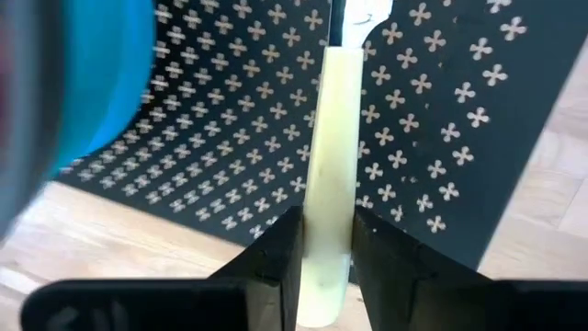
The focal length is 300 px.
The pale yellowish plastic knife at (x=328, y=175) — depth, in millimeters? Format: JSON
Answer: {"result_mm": 96}
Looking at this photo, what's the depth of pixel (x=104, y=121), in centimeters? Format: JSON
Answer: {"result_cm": 12.2}
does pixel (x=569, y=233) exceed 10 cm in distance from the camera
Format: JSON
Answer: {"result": true}
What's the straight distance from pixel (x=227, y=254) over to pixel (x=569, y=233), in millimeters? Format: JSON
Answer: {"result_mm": 321}
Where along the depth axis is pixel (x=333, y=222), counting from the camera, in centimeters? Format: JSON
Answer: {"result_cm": 9.7}
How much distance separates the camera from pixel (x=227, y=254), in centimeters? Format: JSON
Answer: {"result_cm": 34.3}
